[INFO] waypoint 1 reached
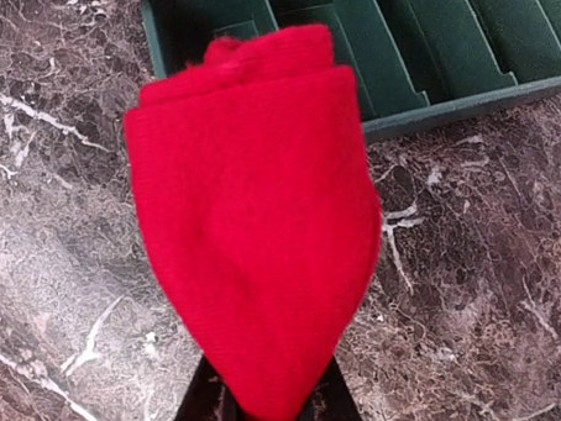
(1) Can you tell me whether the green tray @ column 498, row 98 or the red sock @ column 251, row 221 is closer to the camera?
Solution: the red sock
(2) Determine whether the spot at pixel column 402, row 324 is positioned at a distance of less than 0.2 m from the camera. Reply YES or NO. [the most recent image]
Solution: NO
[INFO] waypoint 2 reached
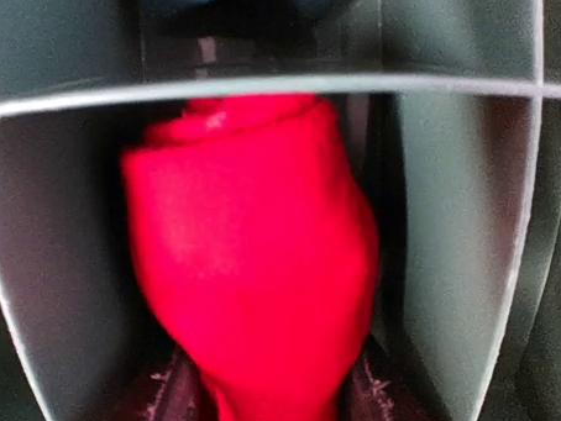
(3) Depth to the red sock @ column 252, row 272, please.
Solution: 0.062 m
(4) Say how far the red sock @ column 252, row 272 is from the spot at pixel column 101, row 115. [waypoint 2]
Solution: 0.037 m
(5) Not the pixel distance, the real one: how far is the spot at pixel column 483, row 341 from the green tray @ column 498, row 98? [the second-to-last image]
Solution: 0.167 m
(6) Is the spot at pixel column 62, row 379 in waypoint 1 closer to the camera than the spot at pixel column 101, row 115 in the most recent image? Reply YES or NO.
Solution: NO
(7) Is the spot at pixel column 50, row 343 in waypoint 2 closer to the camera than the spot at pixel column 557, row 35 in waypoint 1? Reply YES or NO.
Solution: YES
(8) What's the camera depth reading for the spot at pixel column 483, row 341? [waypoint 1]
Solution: 0.264 m
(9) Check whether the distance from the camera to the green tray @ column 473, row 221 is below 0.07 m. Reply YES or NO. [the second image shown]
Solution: YES
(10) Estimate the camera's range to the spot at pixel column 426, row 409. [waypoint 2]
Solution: 0.068 m
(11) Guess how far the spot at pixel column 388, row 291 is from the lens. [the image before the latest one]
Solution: 0.264 m
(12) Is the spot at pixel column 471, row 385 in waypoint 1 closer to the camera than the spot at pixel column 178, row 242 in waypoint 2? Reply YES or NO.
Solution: NO
